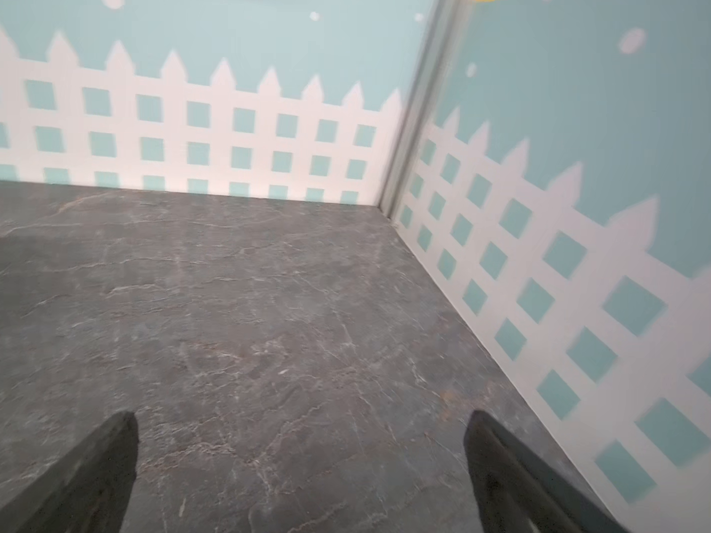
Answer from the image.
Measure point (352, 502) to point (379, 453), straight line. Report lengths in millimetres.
Around 36 mm, point to point.
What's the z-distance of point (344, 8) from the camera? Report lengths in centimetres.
That's 40.3 cm.
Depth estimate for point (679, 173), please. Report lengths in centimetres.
25.9 cm, roughly.
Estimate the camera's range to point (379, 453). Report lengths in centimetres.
Maybe 23.2 cm.
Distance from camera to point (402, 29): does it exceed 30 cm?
yes
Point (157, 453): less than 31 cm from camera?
yes
